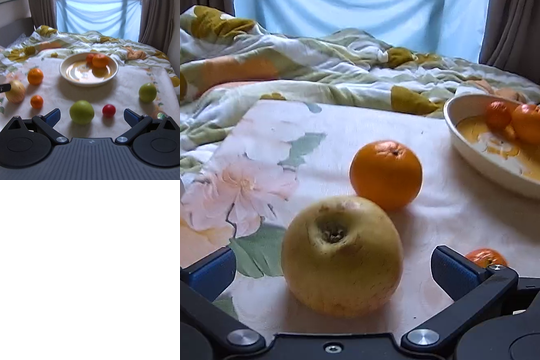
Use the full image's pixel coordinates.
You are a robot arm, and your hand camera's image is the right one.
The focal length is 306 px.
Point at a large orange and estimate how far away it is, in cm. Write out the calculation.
Location: (385, 174)
Edges: (354, 155), (419, 191)
Size in pixels = √((419 − 354)² + (191 − 155)²) = 74 px
Physical size ≈ 5.7 cm
Distance from the camera = focal length × physical size / size in pixels = 306 × 5.7 / 74 = 23.6 cm
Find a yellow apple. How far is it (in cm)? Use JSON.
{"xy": [341, 256], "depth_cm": 14.4}
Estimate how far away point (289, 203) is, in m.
0.244
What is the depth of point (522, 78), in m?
1.147
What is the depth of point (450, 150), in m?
0.315
